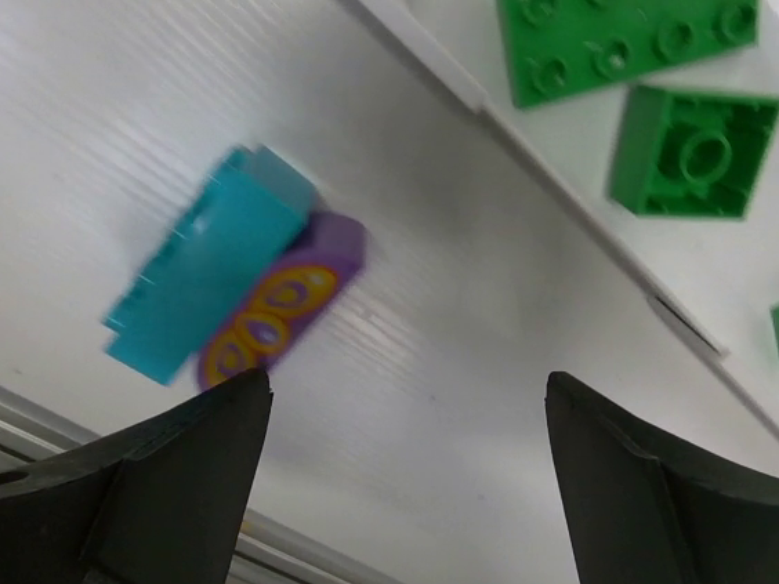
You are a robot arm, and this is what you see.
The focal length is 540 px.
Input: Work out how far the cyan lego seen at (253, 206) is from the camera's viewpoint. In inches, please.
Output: 5.0 in
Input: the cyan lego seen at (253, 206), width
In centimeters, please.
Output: 2.4 cm
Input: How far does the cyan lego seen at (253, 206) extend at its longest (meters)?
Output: 0.068 m
